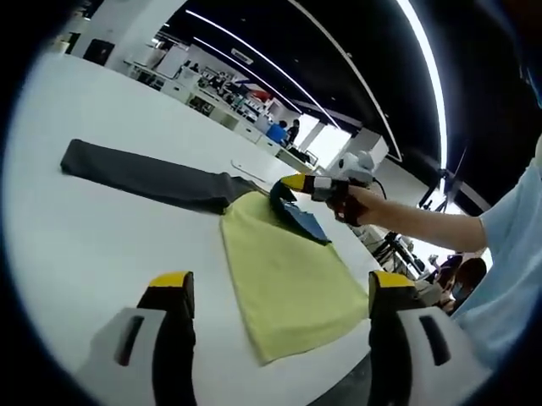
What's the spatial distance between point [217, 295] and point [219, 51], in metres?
6.62 metres.
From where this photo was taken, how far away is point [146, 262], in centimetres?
13 centimetres.
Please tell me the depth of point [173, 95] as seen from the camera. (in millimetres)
1546 millimetres.
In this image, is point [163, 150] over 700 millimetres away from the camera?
Nope.
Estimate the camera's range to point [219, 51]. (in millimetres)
4113 millimetres.
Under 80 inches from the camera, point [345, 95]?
Nope.
